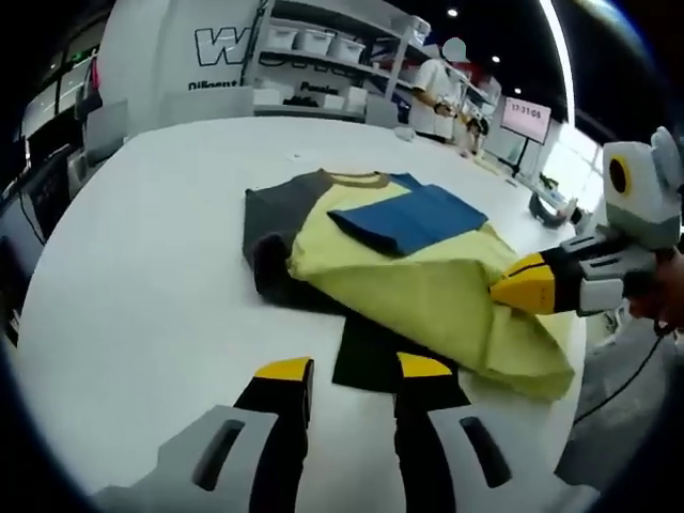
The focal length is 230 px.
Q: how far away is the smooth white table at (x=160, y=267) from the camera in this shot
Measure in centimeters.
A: ~14.8 centimeters
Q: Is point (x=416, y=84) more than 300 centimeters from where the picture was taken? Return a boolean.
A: false
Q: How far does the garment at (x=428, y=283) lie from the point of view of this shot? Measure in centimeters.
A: ~14.1 centimeters
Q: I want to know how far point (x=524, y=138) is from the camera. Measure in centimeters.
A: ~135.7 centimeters
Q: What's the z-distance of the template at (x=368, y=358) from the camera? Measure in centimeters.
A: ~13.6 centimeters
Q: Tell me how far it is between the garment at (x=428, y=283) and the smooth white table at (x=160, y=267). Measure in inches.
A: ~8.5 inches
